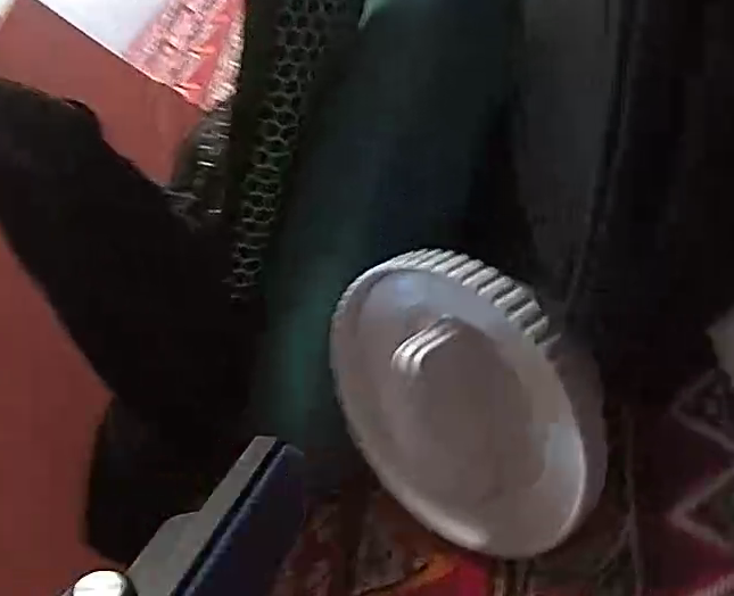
Give a pixel on the silver threaded disc, and its distance along the optical axis in metres. Answer: (469, 405), 0.120m
